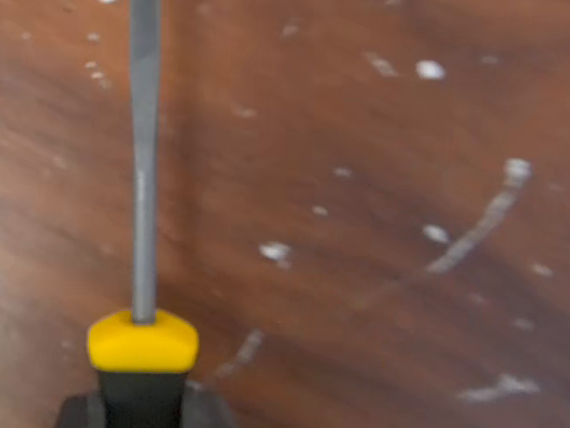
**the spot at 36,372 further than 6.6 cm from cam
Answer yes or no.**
yes

